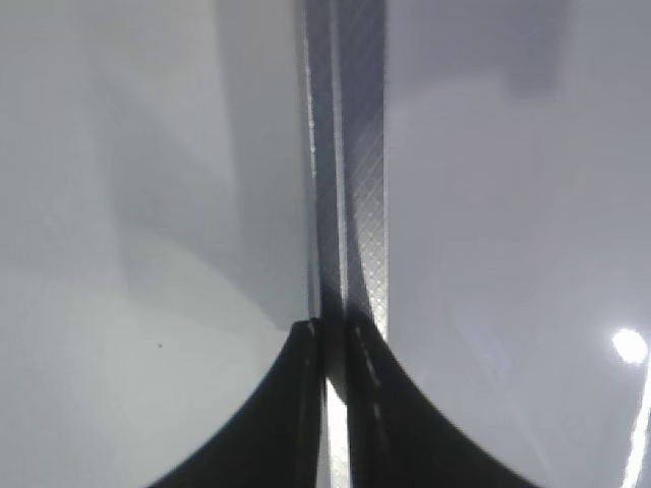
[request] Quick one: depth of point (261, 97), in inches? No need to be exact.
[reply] 5 inches
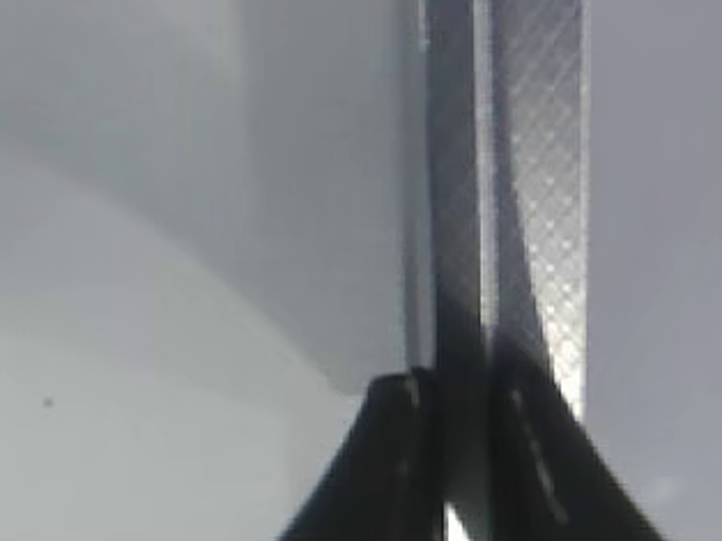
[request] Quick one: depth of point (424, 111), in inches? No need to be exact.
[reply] 5 inches
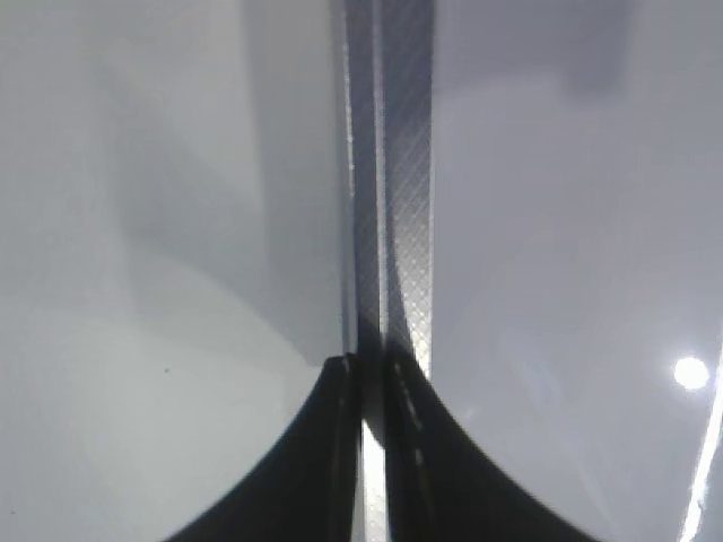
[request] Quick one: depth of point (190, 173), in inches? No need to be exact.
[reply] 5 inches
